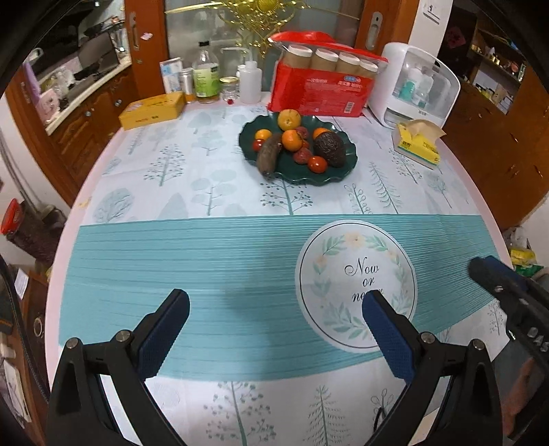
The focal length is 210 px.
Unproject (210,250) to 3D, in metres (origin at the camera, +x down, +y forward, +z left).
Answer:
(0.025, 0.280, 0.086)

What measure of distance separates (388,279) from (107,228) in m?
0.464

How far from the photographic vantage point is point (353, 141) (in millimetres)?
453

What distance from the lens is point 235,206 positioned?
322 mm

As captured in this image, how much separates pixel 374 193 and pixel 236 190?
254mm

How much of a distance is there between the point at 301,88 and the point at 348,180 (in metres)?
0.254

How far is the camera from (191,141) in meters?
0.406

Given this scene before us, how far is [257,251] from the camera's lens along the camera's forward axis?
0.286 metres

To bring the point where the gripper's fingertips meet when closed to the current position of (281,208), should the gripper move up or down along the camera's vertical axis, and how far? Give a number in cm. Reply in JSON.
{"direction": "up", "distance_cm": 7.3}

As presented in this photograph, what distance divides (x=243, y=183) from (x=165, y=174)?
0.154 meters

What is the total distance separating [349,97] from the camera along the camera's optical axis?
45.2 centimetres

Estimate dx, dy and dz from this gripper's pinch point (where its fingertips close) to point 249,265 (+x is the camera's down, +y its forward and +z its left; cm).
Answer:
(0.8, 14.5, 3.1)

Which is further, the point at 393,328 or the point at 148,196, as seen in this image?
the point at 148,196

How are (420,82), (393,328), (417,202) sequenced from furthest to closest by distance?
(420,82), (417,202), (393,328)

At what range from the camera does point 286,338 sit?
23.0 cm

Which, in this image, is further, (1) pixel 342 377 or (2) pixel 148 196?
(2) pixel 148 196

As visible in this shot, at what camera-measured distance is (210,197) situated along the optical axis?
0.327 meters

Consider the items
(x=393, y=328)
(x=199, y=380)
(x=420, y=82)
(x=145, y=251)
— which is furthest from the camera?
(x=420, y=82)

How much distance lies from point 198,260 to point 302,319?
15.6 cm

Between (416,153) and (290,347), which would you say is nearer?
(290,347)

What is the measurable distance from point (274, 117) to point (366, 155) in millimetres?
230

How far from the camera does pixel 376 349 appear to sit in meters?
0.224

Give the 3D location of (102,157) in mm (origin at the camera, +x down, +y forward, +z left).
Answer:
(-189, 377, 431)

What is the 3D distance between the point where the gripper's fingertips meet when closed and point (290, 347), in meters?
0.140

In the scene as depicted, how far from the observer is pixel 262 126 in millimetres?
423

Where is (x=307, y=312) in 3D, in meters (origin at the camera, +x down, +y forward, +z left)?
(0.100, 0.248, -0.043)

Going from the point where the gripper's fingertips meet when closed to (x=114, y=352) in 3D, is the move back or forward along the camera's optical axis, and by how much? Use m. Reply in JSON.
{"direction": "back", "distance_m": 0.078}
